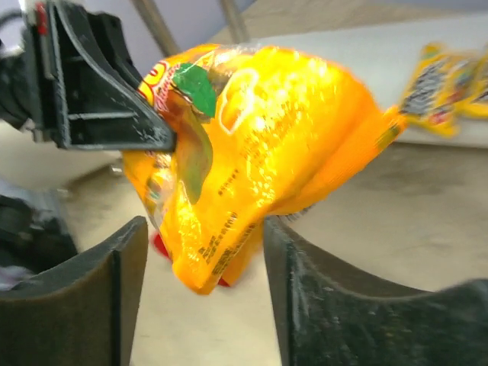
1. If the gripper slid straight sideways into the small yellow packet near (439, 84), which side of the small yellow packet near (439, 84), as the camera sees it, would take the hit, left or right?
left
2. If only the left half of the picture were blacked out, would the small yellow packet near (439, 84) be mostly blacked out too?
no
